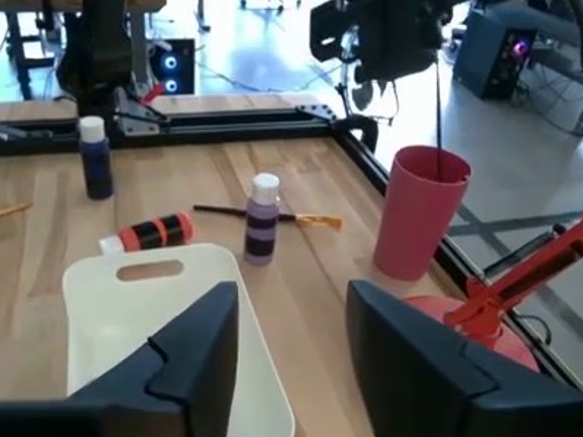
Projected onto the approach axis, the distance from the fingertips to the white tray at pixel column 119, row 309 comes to 272 mm.
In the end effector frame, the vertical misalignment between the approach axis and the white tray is 163 mm down.
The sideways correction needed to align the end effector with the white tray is 134 mm left.
